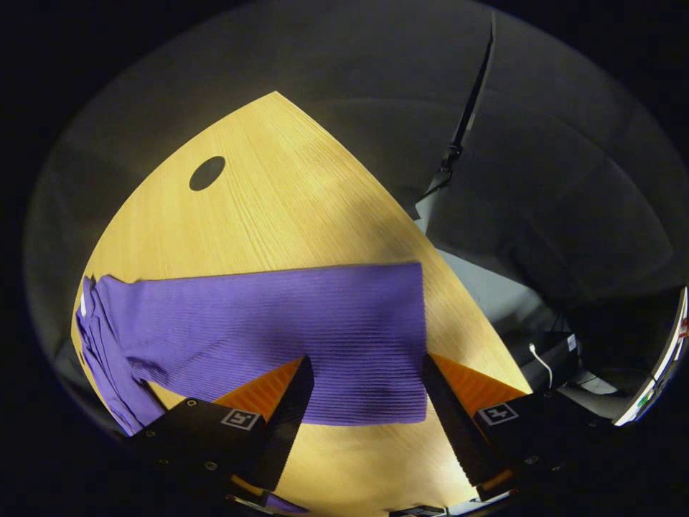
the table near (274,208) camera range (m):
0.189
distance from the table near (274,208) to the spot at pixel (212,315) (m):
0.116
the spot at pixel (212,315) distance to camera (m):
0.164
farther object (the spot at pixel (347,119) | the spot at pixel (492,365)):
spot at pixel (347,119)
greater camera distance (the spot at pixel (242,182), the spot at pixel (372,238)):
spot at pixel (242,182)
